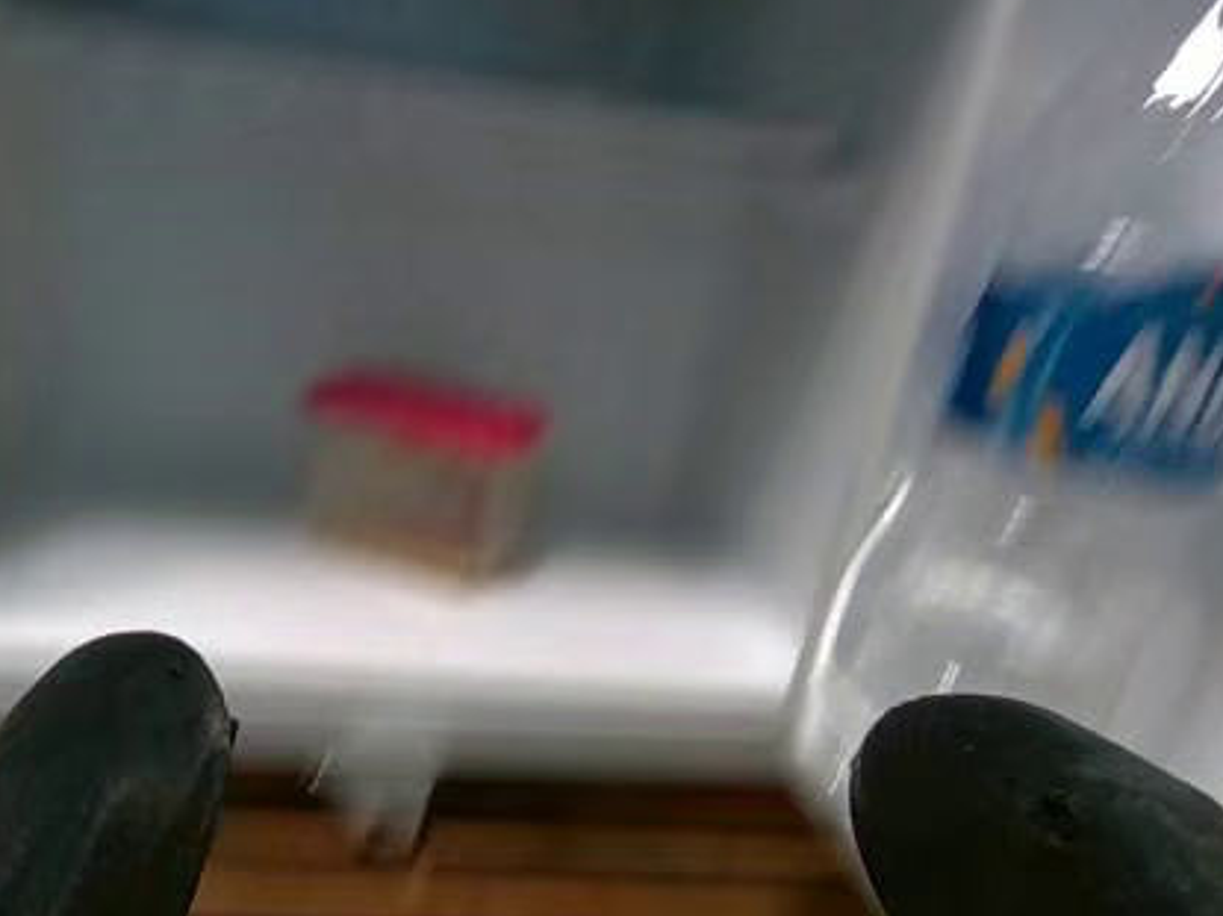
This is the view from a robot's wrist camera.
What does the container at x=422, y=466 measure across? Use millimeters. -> 90 millimeters
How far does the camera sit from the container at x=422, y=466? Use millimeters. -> 466 millimeters
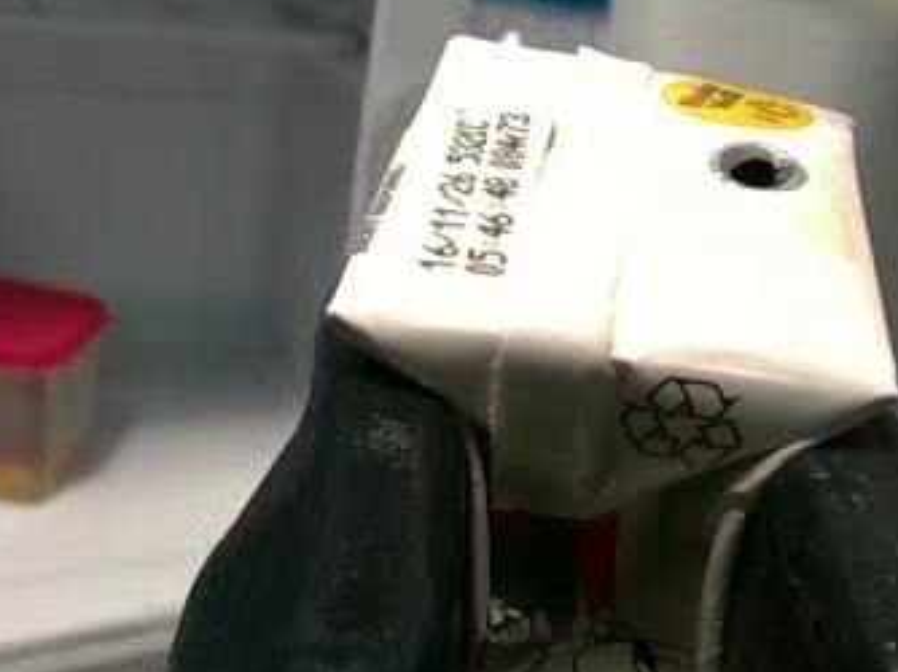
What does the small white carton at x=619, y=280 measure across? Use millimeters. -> 36 millimeters
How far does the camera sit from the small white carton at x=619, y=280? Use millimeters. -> 72 millimeters
